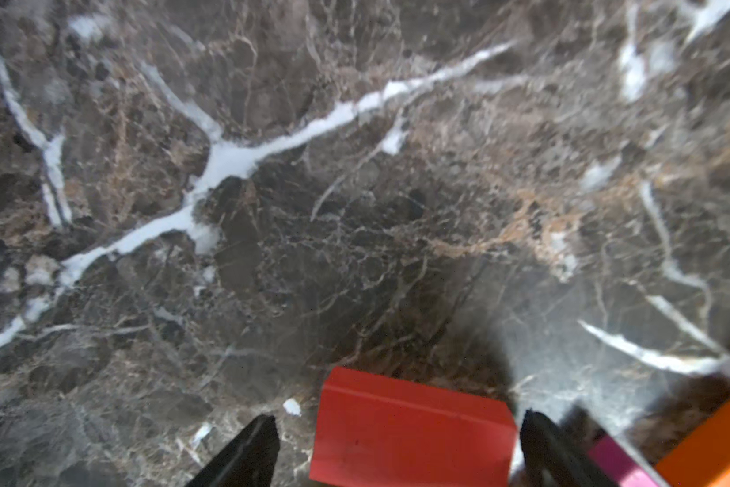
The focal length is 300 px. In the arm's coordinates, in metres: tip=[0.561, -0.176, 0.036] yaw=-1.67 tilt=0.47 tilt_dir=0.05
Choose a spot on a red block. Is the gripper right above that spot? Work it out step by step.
Red block: pixel (412, 443)
Spot straight below the gripper: (394, 425)
Offset right in the image ≈ 0.005 m
Offset up in the image ≈ -0.003 m
Image right, in the arm's axes = (cos(yaw), sin(yaw)) = (cos(-1.67), sin(-1.67)) = (-0.099, -0.995)
Image up, in the arm's axes = (-sin(yaw), cos(yaw)) = (0.995, -0.099)
Move = offset right · image right + offset up · image up = 0.005 · (-0.099, -0.995) + (-0.003) · (0.995, -0.099) = (-0.003, -0.005) m
Target = tip + move = (0.561, -0.176) + (-0.003, -0.005) = (0.558, -0.181) m
Length of the move = √((-0.003)² + (-0.005)²) = 0.006 m
Lined up (within 0.02 m)? 0.006 < 0.02, so yes
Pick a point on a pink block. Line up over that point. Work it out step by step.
Pink block: pixel (629, 477)
Spot straight below the gripper: (394, 425)
Offset right in the image ≈ 0.068 m
Offset up in the image ≈ -0.009 m
Image right, in the arm's axes = (cos(yaw), sin(yaw)) = (cos(-1.67), sin(-1.67)) = (-0.099, -0.995)
Image up, in the arm's axes = (-sin(yaw), cos(yaw)) = (0.995, -0.099)
Move = offset right · image right + offset up · image up = 0.068 · (-0.099, -0.995) + (-0.009) · (0.995, -0.099) = (-0.016, -0.067) m
Target = tip + move = (0.561, -0.176) + (-0.016, -0.067) = (0.545, -0.243) m
Length of the move = √((-0.016)² + (-0.067)²) = 0.069 m
Lined up before the move (within 0.02 m)? 0.069 ≥ 0.02, so no
